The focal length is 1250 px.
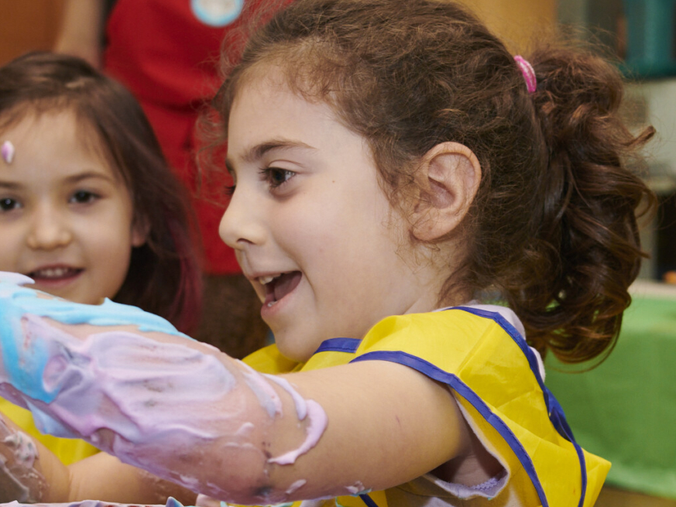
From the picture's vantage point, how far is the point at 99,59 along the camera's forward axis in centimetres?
209

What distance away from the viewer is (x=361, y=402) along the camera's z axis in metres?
0.64

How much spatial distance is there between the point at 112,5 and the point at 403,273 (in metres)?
1.33

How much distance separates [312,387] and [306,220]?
0.19m

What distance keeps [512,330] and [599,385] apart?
5.84 feet

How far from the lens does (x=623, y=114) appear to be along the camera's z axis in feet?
3.29

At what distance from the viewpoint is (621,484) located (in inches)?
96.8

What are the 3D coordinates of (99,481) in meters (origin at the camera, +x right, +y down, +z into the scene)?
(-0.17, 0.17, 0.91)

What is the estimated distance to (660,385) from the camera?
2.40 meters

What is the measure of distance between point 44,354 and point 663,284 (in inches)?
113

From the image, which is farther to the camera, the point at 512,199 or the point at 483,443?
the point at 512,199

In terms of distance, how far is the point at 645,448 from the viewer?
2430 mm

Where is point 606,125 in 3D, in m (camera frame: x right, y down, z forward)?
(0.20, -0.10, 0.93)

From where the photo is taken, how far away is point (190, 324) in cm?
133

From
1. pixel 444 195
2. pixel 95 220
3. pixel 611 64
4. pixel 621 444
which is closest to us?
pixel 444 195

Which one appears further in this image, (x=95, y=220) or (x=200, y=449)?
(x=95, y=220)

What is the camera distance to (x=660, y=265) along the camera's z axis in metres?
3.27

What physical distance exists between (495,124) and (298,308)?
19 centimetres

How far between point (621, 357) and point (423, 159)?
5.63 feet

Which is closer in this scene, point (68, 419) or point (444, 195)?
point (68, 419)

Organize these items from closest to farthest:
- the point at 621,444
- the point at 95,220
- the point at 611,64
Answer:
the point at 611,64, the point at 95,220, the point at 621,444

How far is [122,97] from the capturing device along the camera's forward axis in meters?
1.32

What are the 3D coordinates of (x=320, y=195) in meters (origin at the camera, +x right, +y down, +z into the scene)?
(-0.01, -0.04, 0.81)
